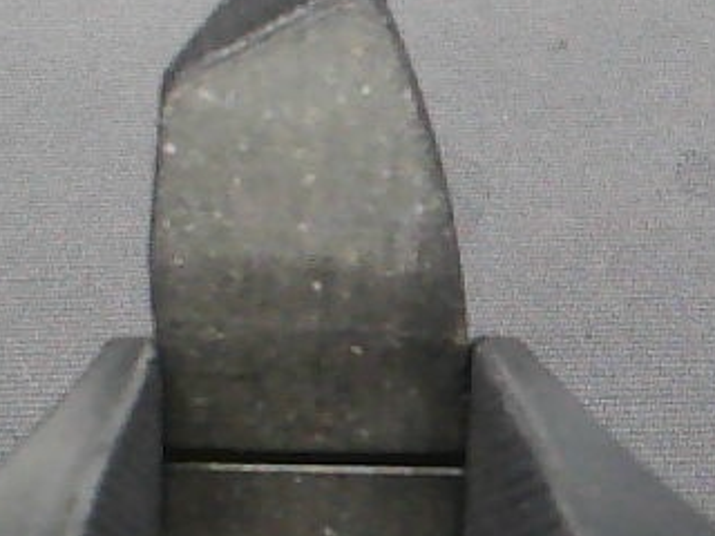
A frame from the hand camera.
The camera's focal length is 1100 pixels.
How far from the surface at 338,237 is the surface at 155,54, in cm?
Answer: 35.0 centimetres.
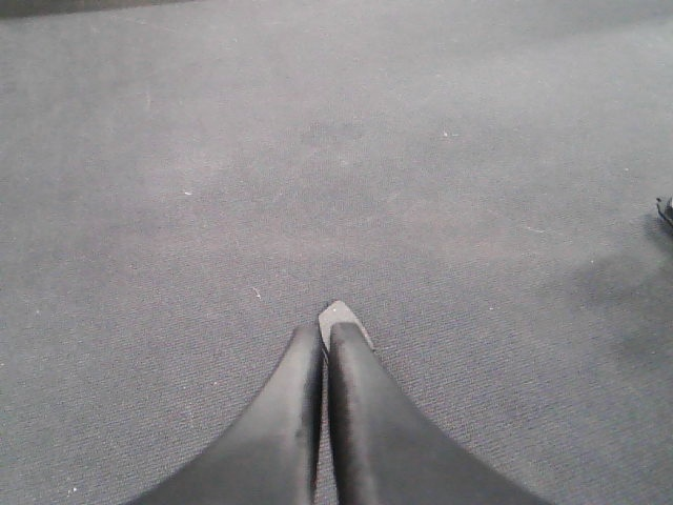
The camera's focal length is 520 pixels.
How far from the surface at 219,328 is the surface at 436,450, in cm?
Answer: 32.9 centimetres.
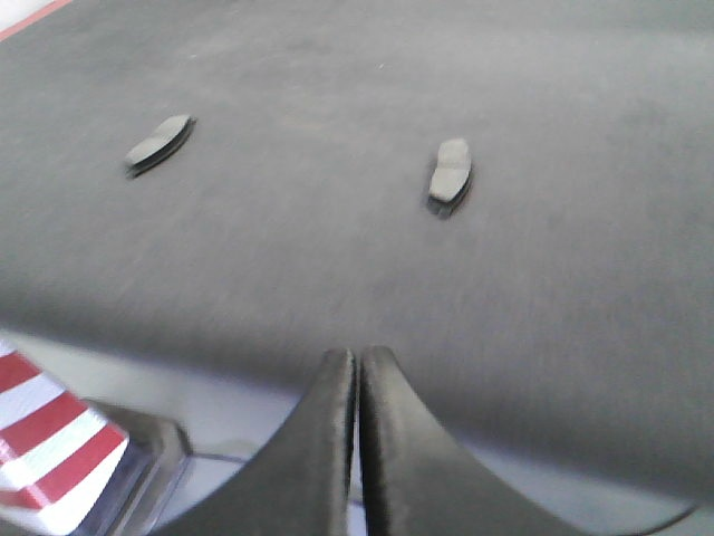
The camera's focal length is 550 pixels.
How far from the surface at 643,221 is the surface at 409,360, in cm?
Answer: 23.5 centimetres.
